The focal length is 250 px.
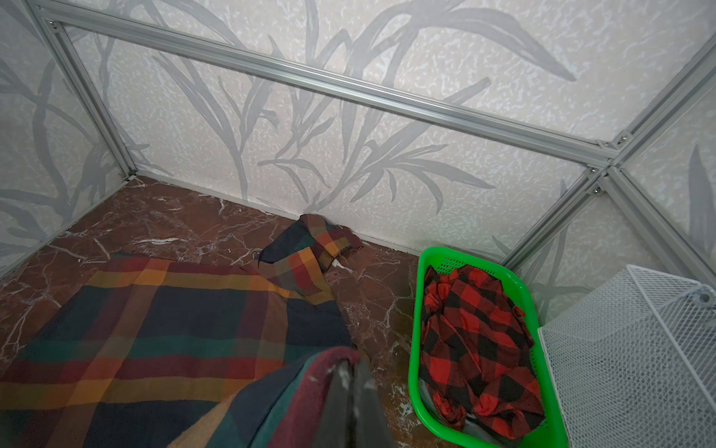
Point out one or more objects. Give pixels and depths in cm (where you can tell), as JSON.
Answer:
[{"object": "green basket", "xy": [416, 333], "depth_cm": 48.9}, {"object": "red-and-black check shirt", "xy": [476, 341], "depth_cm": 52.0}, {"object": "white wire basket", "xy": [628, 349]}]

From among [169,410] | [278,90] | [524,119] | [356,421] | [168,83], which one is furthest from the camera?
[168,83]

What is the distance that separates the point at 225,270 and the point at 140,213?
0.313m

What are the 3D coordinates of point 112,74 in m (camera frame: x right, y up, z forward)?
(-0.584, 0.352, 0.624)

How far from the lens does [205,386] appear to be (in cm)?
46.4

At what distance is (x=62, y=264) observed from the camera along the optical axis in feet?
1.895

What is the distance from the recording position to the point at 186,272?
0.607 metres

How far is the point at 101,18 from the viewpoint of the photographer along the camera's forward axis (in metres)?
0.521

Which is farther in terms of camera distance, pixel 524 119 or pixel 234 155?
pixel 234 155

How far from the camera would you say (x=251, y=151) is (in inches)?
27.20

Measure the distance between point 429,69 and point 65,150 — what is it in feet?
3.007

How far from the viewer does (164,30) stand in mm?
518

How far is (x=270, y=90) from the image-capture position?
56.7cm

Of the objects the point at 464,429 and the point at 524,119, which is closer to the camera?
the point at 464,429

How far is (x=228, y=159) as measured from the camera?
72.4 centimetres

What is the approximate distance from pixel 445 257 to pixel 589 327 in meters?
0.308

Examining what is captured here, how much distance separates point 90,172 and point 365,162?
0.795m

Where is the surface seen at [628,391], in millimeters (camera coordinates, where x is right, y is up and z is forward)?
(356, -197, 320)
